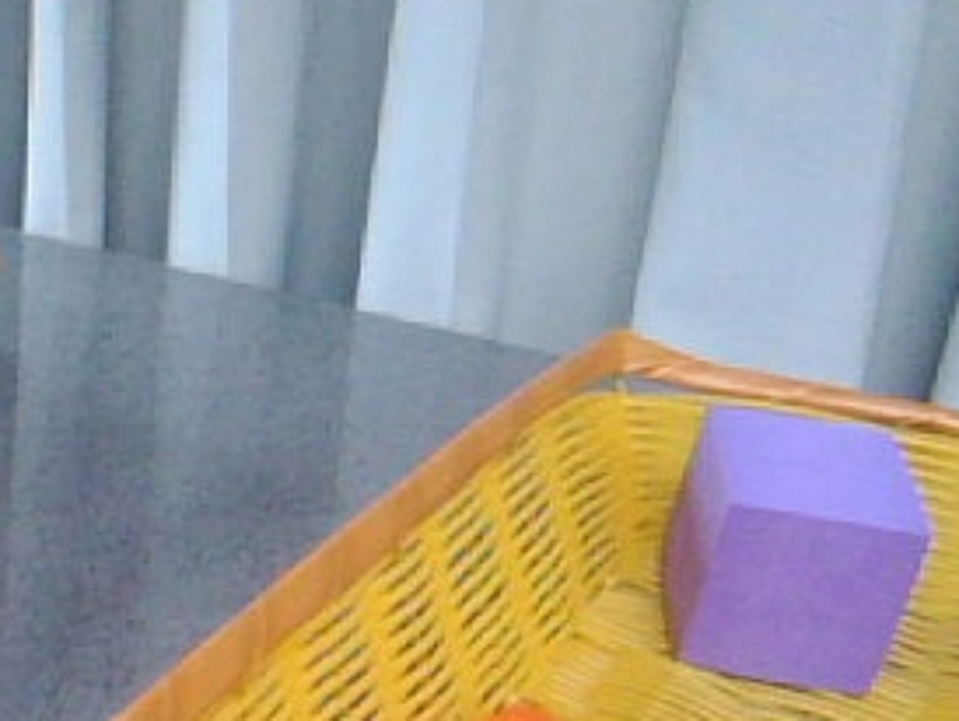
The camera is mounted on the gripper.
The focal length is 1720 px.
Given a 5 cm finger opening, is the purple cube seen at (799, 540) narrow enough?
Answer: no
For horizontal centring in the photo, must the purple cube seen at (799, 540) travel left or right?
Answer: left
